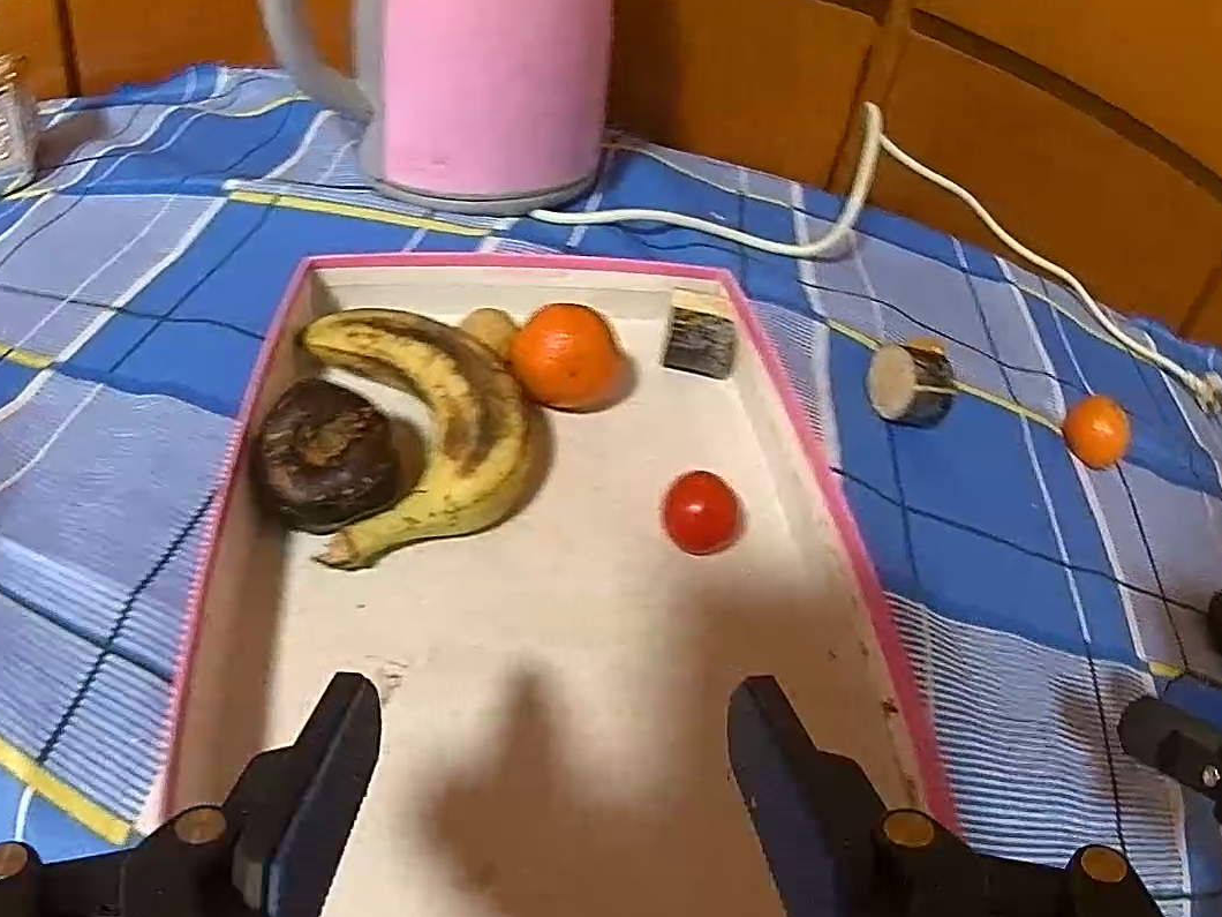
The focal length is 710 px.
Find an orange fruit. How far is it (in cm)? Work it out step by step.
Pixel: (566, 358)
Endpoints: (508, 356), (621, 356)
Apparent size = 621 - 508 = 113 px
True size ≈ 4.0 cm
Depth = focal length × true size / apparent size = 710 × 4.0 / 113 = 25.1 cm
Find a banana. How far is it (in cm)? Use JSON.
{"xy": [476, 472], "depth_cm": 21.5}
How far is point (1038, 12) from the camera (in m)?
0.33
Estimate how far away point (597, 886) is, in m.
0.16
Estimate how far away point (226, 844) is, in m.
0.07
